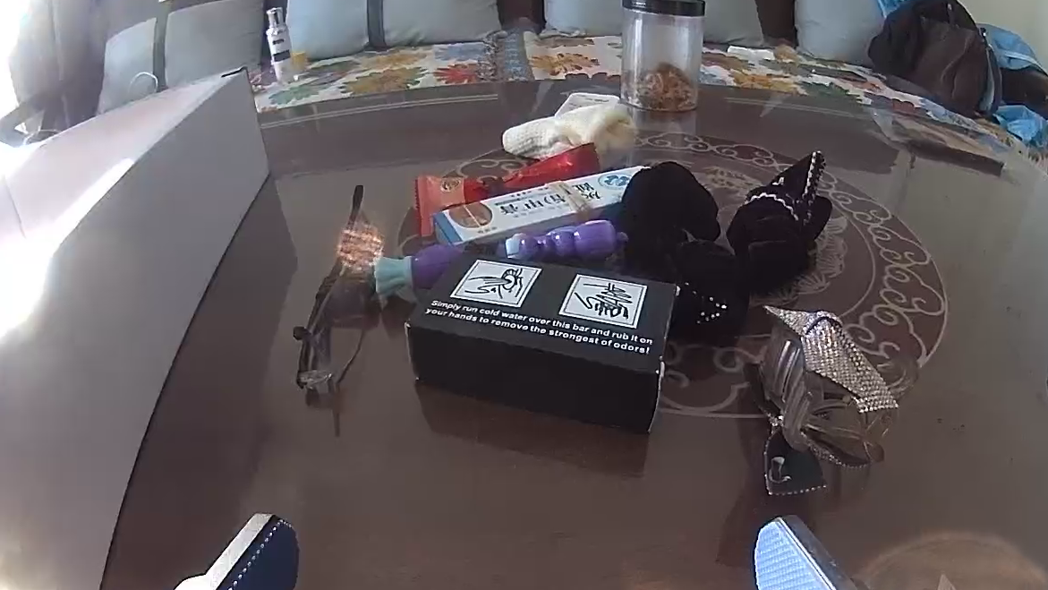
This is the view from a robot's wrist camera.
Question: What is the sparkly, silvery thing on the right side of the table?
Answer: It looks like a hair clip with a rhinestone-covered bow.

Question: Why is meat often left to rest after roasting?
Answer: So it keeps more of its juices

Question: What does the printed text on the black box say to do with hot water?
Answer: It says cold water, not hot

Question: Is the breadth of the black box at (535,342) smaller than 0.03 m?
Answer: no

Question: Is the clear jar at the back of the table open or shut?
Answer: Shut, with its lid on

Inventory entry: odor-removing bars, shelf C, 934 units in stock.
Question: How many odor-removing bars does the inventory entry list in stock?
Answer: The entry lists 934 units in stock.

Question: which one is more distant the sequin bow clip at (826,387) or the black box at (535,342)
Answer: black box

